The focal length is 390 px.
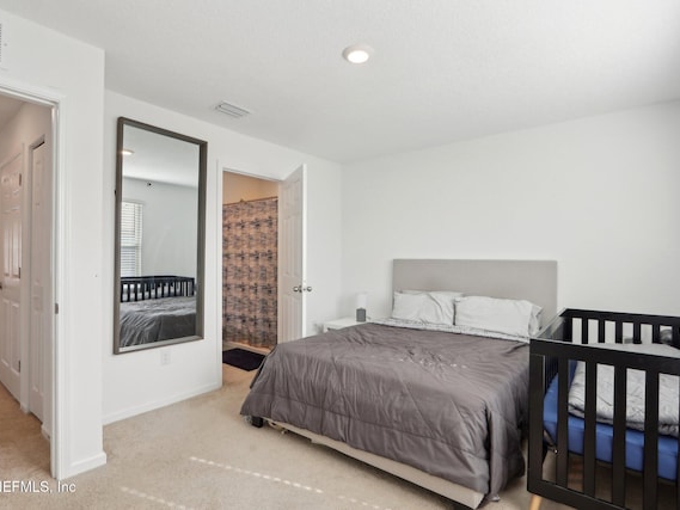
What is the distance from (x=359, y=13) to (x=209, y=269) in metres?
2.45

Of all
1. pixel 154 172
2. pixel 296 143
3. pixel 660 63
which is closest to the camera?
pixel 660 63

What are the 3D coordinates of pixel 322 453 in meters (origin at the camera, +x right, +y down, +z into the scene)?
(-0.12, 1.27, 2.49)

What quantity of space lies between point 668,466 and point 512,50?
7.23 ft

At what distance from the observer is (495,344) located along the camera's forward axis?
2.97m

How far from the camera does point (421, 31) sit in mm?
2117

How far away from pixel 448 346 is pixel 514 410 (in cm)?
79

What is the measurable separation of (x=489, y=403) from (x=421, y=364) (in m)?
0.50

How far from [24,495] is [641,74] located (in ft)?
14.4

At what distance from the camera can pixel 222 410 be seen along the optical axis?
311 cm

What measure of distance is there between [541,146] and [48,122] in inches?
156

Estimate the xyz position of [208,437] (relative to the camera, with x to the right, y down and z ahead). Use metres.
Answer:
(-0.91, 1.26, 2.64)

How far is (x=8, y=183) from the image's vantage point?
3391 mm

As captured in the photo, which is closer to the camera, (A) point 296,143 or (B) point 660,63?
(B) point 660,63

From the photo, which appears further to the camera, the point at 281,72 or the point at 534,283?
the point at 534,283

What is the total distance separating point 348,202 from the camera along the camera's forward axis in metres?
4.98

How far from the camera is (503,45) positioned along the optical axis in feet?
7.44

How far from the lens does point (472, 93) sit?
291cm

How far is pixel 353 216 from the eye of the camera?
16.2 ft

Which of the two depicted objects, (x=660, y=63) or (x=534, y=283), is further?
(x=534, y=283)

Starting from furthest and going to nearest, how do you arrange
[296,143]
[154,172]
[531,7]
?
[296,143], [154,172], [531,7]

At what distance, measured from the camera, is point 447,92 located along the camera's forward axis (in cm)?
289

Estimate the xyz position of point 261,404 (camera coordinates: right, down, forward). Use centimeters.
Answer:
(-55, 104, 270)
